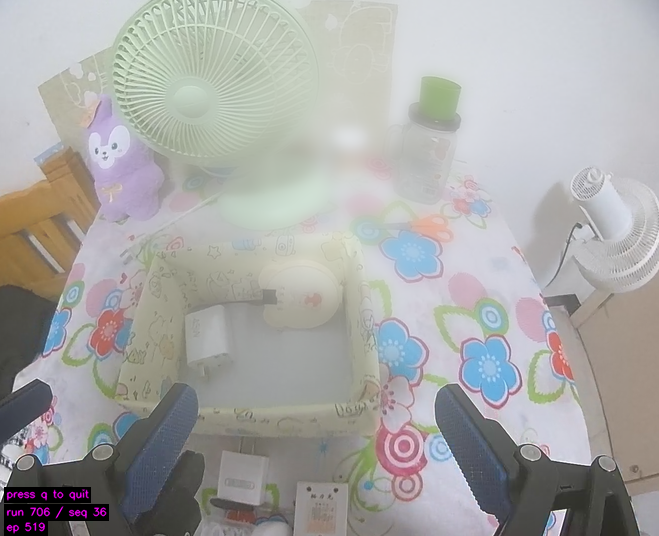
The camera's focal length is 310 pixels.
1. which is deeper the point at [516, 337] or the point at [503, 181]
the point at [503, 181]
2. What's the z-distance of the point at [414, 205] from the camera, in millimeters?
450 mm
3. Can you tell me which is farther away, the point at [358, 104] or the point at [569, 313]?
the point at [569, 313]
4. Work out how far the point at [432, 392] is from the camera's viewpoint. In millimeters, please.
277 mm
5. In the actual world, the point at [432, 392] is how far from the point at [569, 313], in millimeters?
1357 mm
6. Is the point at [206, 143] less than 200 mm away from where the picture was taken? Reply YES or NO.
NO
